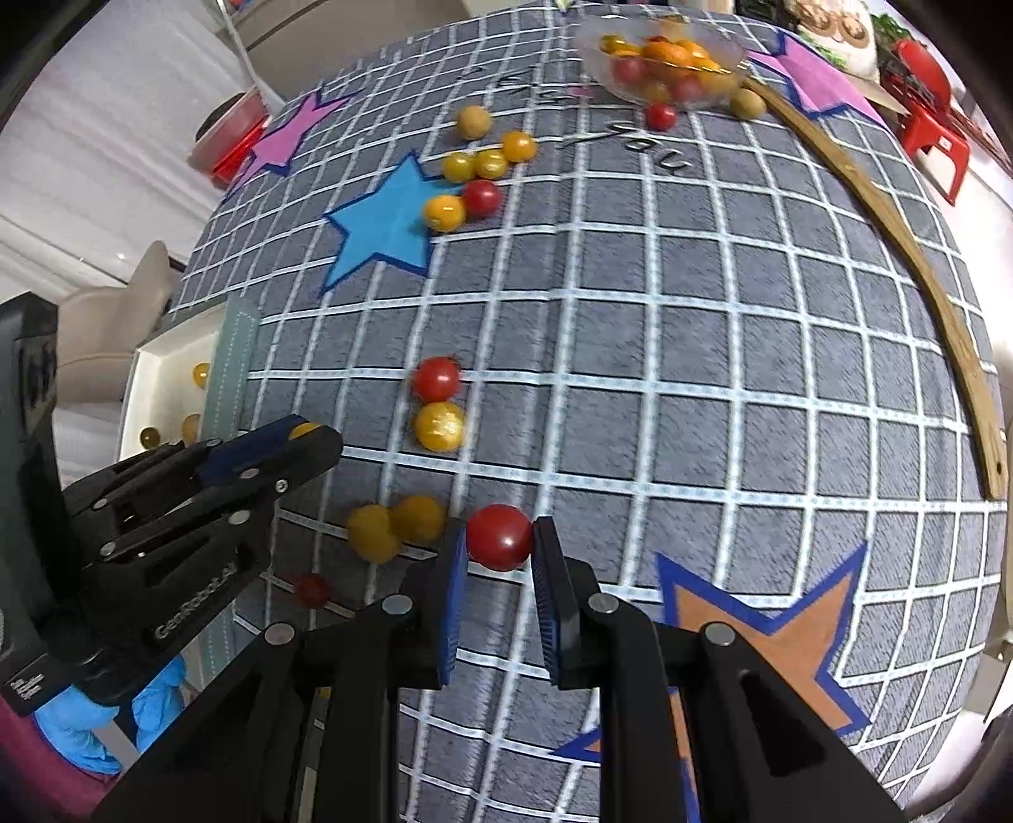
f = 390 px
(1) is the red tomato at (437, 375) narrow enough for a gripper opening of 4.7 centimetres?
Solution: yes
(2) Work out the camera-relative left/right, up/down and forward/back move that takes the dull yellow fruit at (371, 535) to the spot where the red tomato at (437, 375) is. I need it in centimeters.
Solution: 3.0 centimetres right, then 7.1 centimetres up, then 0.7 centimetres forward
